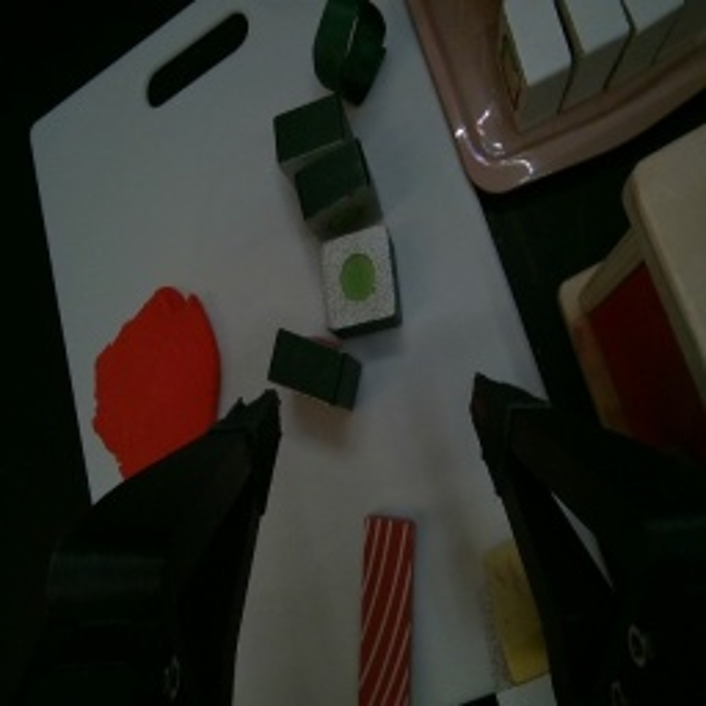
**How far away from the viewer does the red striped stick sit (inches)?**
8.2 inches from the camera.

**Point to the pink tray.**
(525, 139)

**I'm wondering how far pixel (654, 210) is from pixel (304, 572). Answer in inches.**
Estimated: 7.5 inches.

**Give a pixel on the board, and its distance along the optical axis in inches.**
(194, 166), 10.7 inches

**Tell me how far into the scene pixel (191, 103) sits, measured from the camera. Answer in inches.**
Estimated at 10.9 inches.

